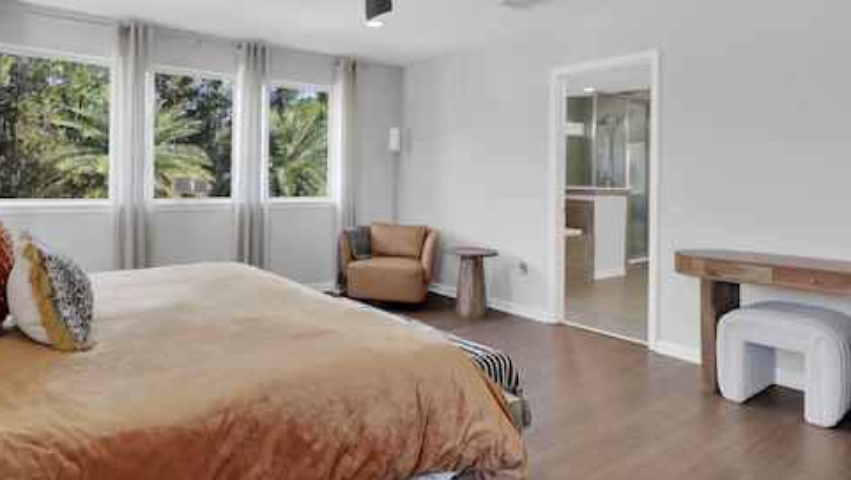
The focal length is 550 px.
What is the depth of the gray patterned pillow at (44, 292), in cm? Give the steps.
Edge pixels: (44, 243), (44, 345)
True size ≈ 30.3 cm
Apparent size = 345 - 243 = 102 px
Distance = focal length * true size / apparent size = 550 * 30.3 / 102 = 163.4 cm
